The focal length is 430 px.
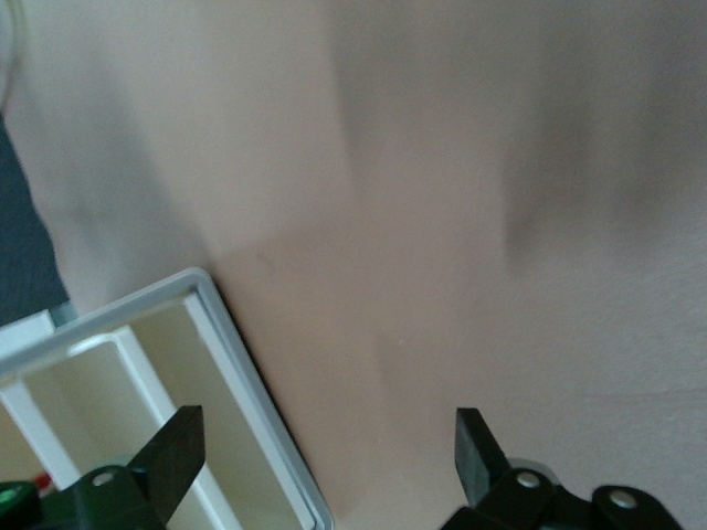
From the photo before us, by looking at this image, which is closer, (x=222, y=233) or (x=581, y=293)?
(x=581, y=293)

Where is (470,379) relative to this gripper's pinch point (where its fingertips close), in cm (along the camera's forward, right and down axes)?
(7.9, 7.5, 0.0)

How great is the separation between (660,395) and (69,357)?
0.345 meters

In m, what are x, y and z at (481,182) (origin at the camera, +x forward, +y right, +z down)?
(0.197, 0.057, -0.040)

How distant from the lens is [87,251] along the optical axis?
0.552 metres

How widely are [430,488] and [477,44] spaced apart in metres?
0.280

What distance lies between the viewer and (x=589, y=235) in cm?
17.6

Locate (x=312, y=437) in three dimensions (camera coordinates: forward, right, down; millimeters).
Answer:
(379, -40, 149)

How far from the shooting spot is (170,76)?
0.309m

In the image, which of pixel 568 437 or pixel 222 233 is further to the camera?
pixel 222 233

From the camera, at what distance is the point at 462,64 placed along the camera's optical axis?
182 mm

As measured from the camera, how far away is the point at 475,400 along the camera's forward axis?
0.247 m

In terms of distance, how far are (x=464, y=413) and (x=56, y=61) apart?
48.6 centimetres

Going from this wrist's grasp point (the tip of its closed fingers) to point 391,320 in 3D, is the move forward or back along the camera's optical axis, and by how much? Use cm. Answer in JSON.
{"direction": "forward", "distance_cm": 10.0}

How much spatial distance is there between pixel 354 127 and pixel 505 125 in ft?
0.268

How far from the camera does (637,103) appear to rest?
0.493ft

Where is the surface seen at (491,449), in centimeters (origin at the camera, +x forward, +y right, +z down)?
(12.1, 3.8, 5.1)

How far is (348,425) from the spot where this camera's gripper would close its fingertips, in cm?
18.2

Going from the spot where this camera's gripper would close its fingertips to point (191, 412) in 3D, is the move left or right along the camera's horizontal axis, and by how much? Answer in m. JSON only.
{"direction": "left", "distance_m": 0.045}

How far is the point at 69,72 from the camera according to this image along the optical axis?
0.401m

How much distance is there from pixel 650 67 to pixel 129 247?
473 millimetres

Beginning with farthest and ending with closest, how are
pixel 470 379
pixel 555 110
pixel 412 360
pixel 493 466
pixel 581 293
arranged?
pixel 412 360
pixel 470 379
pixel 581 293
pixel 555 110
pixel 493 466

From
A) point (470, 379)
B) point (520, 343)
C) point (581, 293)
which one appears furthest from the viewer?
point (470, 379)

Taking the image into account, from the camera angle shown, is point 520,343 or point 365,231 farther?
point 365,231

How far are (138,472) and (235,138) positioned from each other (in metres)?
0.229

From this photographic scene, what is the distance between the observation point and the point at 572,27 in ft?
0.504

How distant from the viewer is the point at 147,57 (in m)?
0.317
